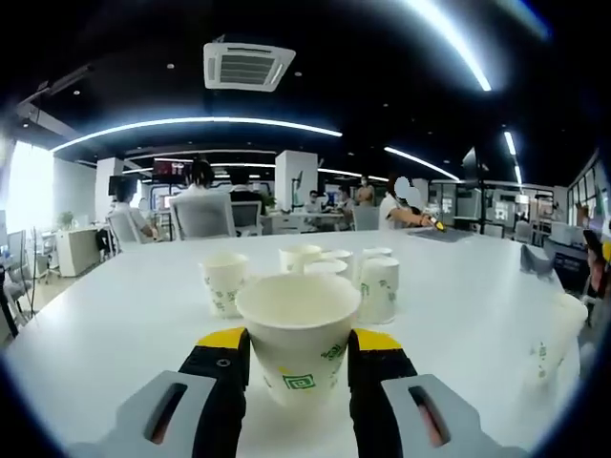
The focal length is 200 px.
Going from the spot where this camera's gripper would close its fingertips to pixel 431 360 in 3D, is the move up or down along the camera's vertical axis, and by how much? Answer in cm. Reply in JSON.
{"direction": "down", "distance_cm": 8.5}

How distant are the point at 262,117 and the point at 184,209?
306.7 cm

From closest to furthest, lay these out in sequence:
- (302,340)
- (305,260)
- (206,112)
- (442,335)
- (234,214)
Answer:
(302,340) < (442,335) < (305,260) < (234,214) < (206,112)

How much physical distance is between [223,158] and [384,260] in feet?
19.916

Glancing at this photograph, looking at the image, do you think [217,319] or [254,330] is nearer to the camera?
[254,330]

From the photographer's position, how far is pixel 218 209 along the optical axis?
3.908 ft

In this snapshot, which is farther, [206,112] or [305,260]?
[206,112]

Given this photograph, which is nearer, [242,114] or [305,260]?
[305,260]

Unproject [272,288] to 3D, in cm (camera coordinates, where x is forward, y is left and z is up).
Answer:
(12.4, 2.0, -3.1)

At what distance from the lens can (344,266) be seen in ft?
0.768

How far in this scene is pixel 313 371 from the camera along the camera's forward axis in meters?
0.089

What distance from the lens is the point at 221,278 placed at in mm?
239

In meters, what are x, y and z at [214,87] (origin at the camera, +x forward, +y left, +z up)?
(1.862, 1.140, 1.943)

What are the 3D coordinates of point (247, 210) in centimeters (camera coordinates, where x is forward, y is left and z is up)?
(204.0, 58.0, 29.9)

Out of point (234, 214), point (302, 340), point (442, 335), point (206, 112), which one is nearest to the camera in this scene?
point (302, 340)

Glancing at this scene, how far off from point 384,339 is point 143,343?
10.27 inches

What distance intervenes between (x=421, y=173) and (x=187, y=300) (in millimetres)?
6317

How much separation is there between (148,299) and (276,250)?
0.457m

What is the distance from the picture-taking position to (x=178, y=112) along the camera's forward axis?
2.628 meters

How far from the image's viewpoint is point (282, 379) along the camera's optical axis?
93mm

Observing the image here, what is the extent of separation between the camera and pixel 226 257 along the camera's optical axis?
11.18 inches

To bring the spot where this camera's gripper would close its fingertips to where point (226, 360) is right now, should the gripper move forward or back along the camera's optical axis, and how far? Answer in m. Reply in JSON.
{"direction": "back", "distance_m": 0.052}

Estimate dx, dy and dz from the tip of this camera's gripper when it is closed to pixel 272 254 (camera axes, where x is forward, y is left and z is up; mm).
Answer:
(513, 96, 2)

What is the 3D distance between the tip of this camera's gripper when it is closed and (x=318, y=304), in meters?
0.017

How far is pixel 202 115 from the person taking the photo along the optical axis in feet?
9.827

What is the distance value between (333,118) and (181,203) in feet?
10.861

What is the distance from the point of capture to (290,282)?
0.429ft
